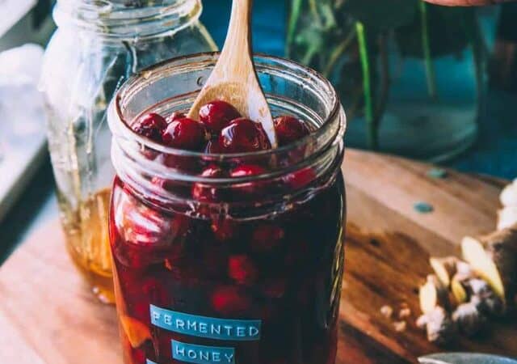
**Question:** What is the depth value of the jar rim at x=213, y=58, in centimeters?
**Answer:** Somewhere near 47.9 cm.

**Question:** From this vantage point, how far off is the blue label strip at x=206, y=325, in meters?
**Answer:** The depth is 0.430 m.

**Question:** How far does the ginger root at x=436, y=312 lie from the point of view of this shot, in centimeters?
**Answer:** 53.4 cm from the camera.

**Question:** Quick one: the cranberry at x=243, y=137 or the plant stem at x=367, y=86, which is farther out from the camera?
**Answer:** The plant stem is further.

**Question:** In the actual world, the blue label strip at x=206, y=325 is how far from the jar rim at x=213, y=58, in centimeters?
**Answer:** 11.3 cm

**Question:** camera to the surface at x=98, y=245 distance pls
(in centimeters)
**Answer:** Around 55.6 cm.

